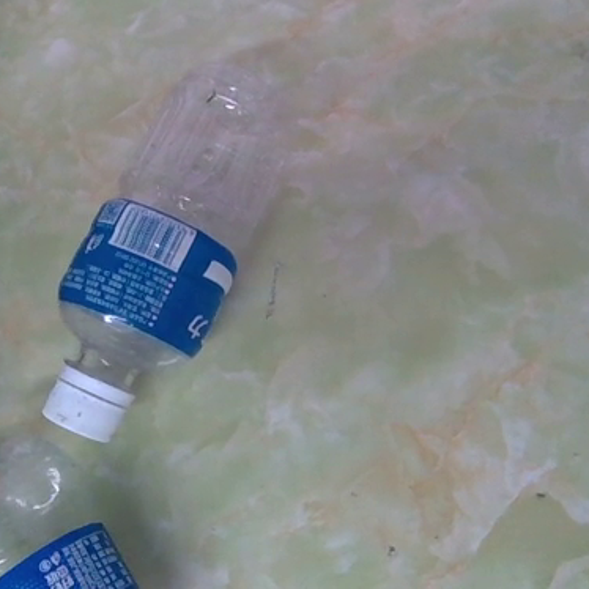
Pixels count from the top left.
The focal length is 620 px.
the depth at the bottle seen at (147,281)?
It's roughly 23.1 centimeters from the lens.
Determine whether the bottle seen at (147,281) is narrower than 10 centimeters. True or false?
true
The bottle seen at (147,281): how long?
16.2 centimeters end to end.
